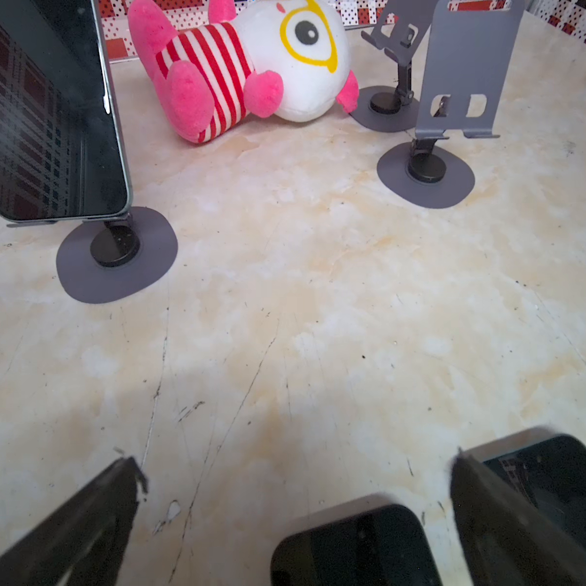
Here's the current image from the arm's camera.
Would it be wrong to say the phone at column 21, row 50 is in the left half of the picture?
no
To stack the plush toy on top of the phone, which way across the picture must the plush toy be moved, left or right?
left
With two side-by-side cameras at this spot, which would have the smaller pixel offset between views: the phone or the plush toy?
the plush toy
When painting this scene from back to front, would the plush toy be painted before the phone?
yes
